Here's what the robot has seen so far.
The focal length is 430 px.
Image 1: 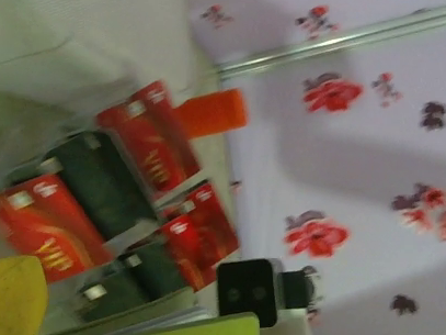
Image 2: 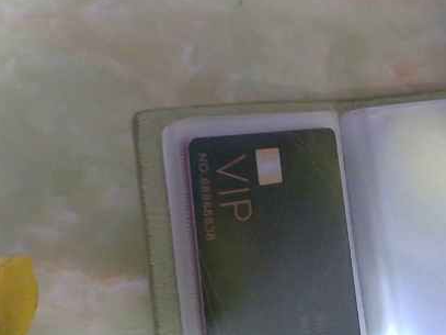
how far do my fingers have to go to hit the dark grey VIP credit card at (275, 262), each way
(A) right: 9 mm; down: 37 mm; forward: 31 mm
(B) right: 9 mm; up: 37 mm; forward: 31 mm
A
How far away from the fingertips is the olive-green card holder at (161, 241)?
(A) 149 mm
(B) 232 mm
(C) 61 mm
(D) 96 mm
C
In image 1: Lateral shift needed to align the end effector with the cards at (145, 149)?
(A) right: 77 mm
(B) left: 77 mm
B
